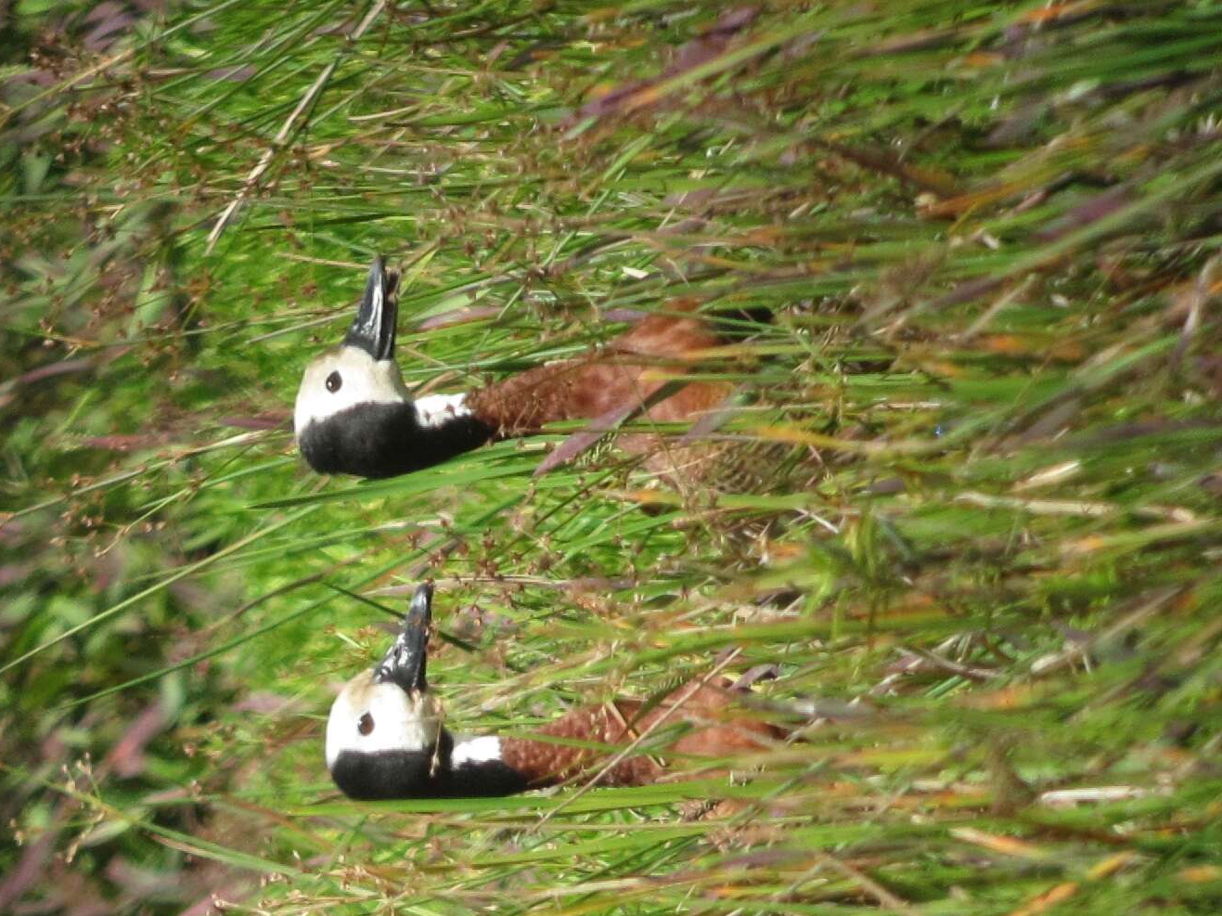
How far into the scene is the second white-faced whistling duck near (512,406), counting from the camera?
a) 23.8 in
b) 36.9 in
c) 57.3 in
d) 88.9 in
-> b)
